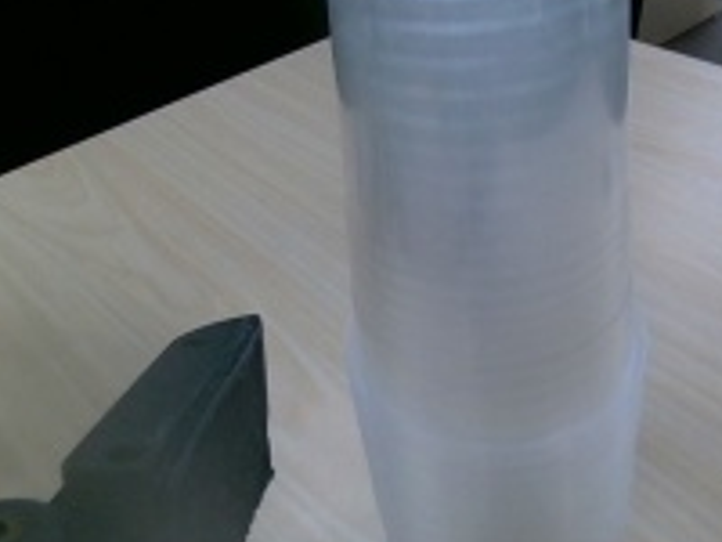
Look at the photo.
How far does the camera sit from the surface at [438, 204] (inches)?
5.5 inches.
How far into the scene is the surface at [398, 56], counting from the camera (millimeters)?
129 millimeters.
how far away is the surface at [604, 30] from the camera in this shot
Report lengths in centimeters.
12.6 centimeters.
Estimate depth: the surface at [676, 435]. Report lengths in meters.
0.265 meters.
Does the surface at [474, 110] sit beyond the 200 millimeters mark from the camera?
No.
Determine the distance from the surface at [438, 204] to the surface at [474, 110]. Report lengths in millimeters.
20 millimeters.
